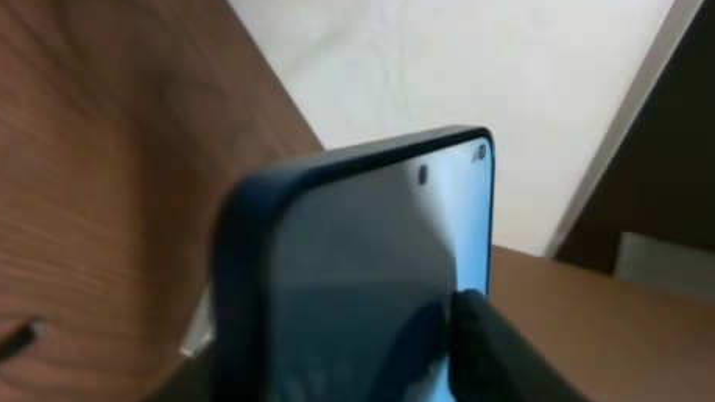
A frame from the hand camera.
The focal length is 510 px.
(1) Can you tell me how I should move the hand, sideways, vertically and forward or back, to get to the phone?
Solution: left by 0.0 inches / up by 1.1 inches / back by 0.5 inches
